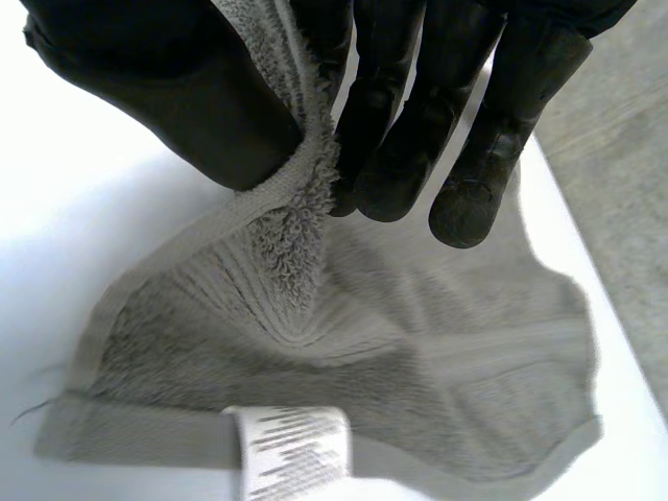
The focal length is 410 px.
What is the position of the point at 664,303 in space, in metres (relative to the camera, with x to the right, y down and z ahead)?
(0.404, 0.068, 0.492)

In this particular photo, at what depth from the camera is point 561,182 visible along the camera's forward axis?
0.579 metres

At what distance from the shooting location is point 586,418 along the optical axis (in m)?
0.353

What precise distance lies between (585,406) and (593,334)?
112mm

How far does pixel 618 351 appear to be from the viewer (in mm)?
481

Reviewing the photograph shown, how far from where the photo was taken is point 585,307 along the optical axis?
1.449ft

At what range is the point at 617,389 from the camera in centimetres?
43.2

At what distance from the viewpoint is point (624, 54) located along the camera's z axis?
1.719 feet

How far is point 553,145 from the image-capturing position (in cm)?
58.7

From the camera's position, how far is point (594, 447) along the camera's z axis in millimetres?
344

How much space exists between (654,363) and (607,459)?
0.218 m

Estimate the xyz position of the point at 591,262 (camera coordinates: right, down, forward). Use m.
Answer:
(0.348, 0.021, 0.544)

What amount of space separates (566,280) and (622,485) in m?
0.195

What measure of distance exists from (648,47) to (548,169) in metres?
0.178
